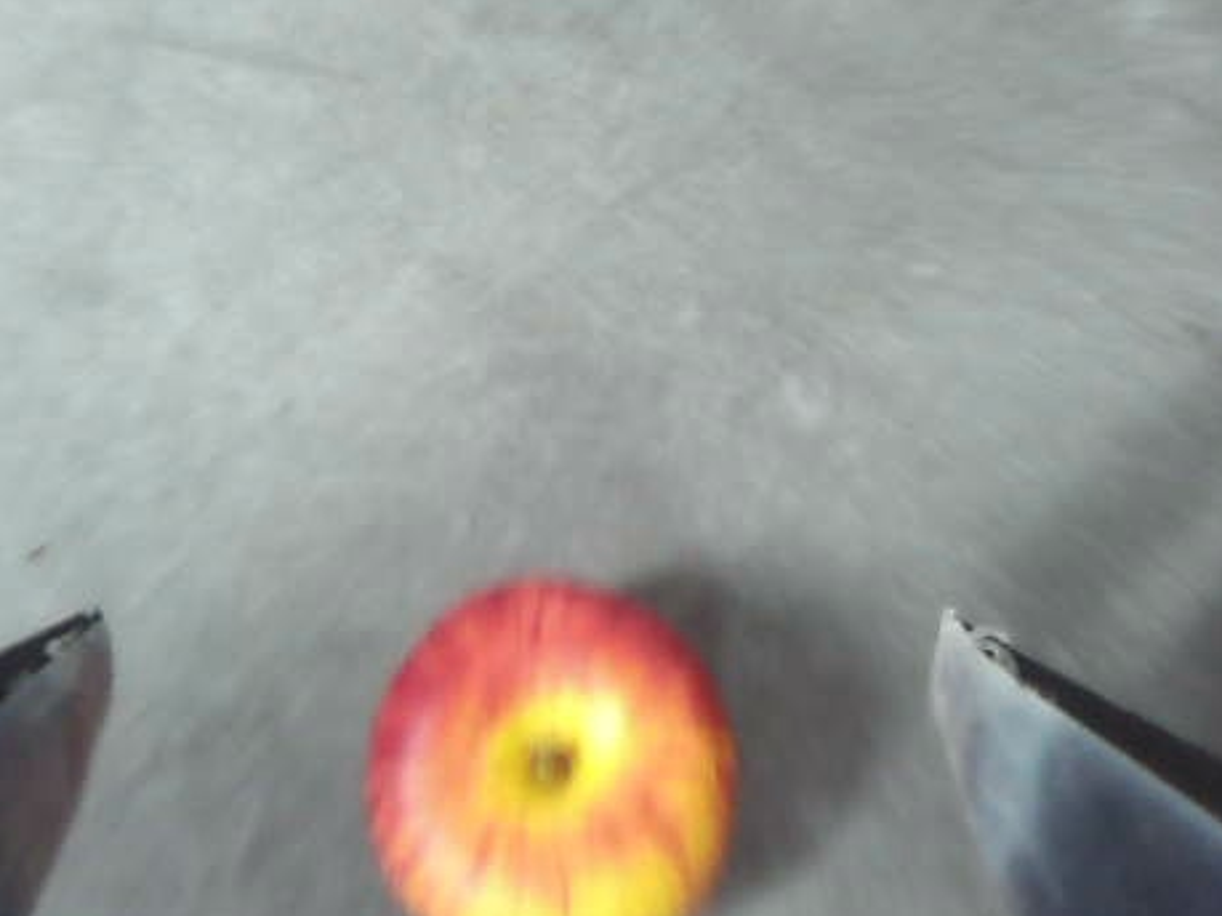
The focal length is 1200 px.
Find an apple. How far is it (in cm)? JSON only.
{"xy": [549, 789], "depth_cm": 20.7}
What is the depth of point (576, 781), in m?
0.207
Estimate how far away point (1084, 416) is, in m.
0.269
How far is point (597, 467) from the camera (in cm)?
29.1
